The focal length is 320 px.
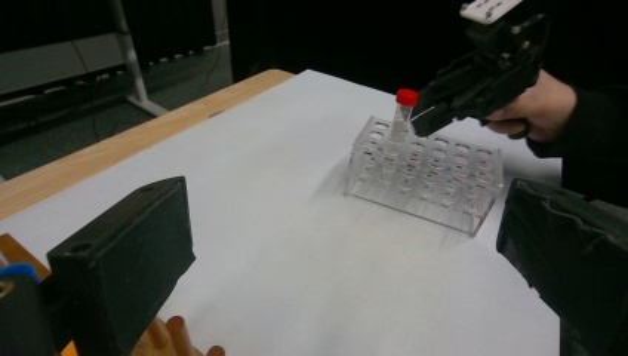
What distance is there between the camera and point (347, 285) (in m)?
0.295

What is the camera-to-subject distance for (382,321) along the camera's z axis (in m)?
0.271

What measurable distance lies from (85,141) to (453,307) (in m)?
1.741

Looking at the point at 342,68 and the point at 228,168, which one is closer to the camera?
the point at 228,168

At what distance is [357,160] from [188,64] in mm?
2349

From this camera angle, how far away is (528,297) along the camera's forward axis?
297mm

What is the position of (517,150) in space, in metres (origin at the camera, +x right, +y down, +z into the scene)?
(0.319, -0.044, 0.501)

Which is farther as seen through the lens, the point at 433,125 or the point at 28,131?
the point at 28,131

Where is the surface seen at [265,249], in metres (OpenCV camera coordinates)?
(-0.048, 0.071, 0.321)

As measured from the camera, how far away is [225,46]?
8.842 ft

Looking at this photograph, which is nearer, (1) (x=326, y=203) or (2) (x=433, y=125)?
(2) (x=433, y=125)

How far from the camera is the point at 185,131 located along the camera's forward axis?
19.08 inches

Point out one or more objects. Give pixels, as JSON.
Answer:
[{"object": "clear rack", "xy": [421, 178]}]

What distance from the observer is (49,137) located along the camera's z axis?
151.9 cm

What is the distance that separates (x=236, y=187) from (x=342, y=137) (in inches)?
7.52

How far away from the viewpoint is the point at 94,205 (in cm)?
35.2

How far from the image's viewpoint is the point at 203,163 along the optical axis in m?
0.425

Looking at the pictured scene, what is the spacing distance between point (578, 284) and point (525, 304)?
0.278 m
